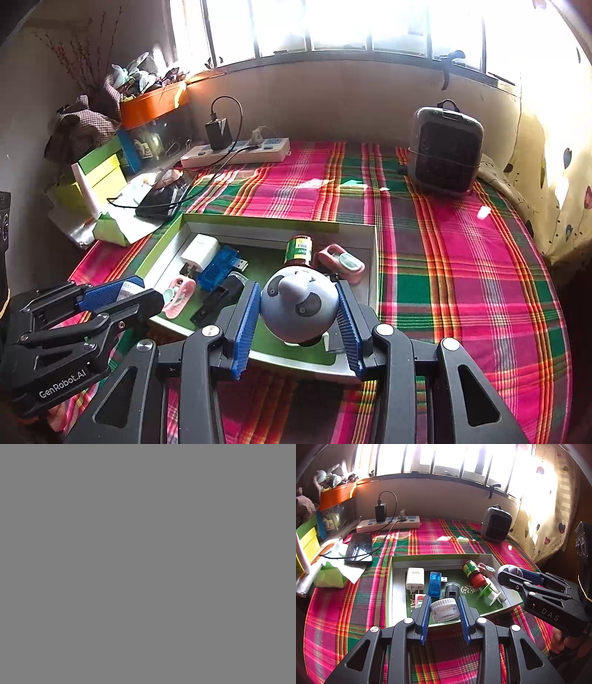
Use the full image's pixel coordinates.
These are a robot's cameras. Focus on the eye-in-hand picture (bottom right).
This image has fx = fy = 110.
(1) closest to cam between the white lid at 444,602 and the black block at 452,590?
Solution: The white lid is closer.
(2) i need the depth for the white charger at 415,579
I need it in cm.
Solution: Around 19.8 cm.
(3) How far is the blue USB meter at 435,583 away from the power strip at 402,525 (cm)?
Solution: About 28.5 cm.
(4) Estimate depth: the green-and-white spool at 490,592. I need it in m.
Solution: Maybe 0.199 m.
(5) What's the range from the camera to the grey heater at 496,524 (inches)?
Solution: The camera is 14.6 in from the grey heater at 496,524.
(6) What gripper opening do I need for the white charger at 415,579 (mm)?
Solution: 33 mm or so.
